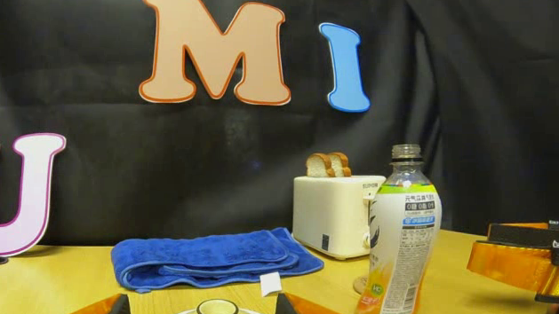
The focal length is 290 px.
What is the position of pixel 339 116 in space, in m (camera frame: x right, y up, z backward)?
(0.159, 0.119, -0.732)

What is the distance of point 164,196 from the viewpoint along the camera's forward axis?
1.820 feet

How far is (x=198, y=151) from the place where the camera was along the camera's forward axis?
583 millimetres

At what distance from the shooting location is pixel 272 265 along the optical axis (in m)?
0.413

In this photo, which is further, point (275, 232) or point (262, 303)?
point (275, 232)

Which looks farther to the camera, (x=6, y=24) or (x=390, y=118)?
(x=390, y=118)

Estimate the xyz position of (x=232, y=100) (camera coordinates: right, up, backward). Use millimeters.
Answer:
(-99, 141, -607)

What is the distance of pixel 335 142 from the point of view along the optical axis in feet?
2.379

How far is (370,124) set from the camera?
0.777m

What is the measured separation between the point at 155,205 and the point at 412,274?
1.675ft

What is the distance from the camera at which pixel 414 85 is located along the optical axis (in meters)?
0.897

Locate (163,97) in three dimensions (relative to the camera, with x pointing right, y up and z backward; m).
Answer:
(-0.230, 0.143, -0.531)

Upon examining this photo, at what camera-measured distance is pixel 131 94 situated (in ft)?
1.669

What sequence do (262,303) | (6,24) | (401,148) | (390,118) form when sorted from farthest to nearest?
(390,118), (6,24), (262,303), (401,148)

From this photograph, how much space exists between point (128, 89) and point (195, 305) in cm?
47.4

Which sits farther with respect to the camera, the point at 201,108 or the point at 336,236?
the point at 201,108

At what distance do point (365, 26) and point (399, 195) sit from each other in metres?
0.824

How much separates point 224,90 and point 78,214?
43.7cm

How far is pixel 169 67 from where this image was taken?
20.99 inches

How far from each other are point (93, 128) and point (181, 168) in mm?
211

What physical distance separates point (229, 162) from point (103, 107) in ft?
0.992

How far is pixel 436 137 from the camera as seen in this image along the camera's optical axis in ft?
3.043

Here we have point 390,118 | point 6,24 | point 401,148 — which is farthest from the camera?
point 390,118
